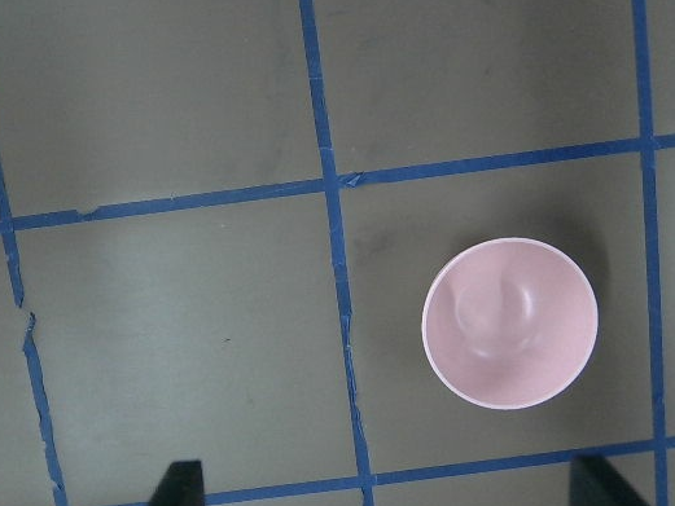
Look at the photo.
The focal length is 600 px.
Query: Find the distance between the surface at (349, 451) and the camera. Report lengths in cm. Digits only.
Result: 47.5
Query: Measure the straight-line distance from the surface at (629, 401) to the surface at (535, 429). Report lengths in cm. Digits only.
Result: 7.6
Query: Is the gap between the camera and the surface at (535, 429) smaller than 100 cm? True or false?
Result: True
